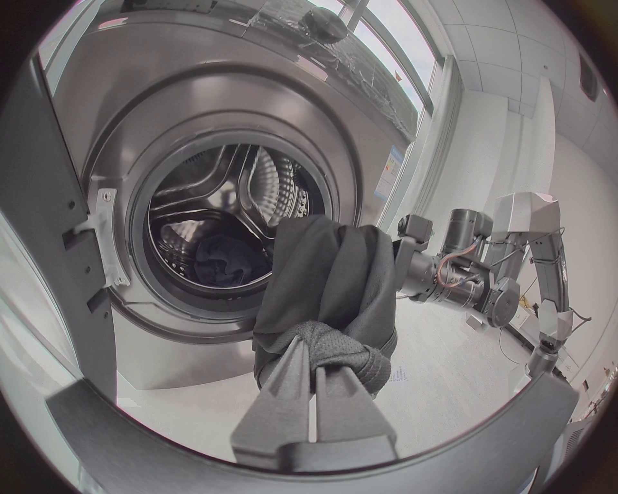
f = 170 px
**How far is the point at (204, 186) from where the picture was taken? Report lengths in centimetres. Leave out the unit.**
38.5

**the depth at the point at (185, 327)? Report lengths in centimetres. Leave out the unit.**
24.3

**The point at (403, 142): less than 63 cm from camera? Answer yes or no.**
Yes

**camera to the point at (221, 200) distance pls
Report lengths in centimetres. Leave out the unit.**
42.9

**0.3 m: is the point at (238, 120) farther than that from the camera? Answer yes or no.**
No

